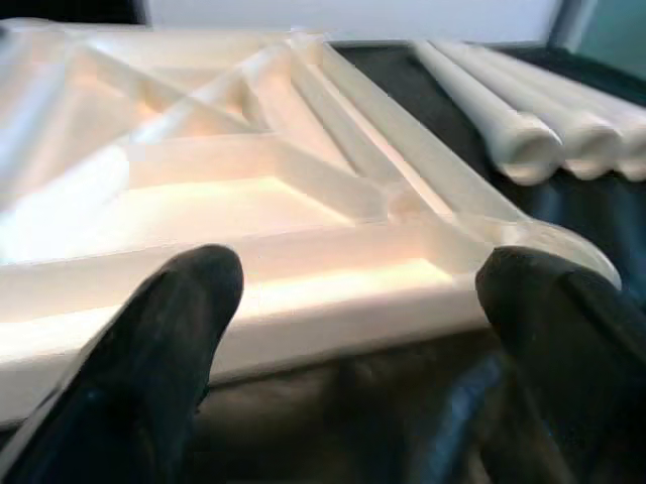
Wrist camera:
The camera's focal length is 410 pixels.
Distance of pixel (554, 99) from the lens?

44.4 cm

How far from the camera would you say pixel (516, 119) is?

35.2 cm

How far is pixel (530, 307) from where the picture was taken?

8.1 cm

Pixel (594, 62) or pixel (167, 331): which one is nearer the camera?

pixel (167, 331)

How far away from the viewer does pixel (565, 286) sit?

7.1 cm

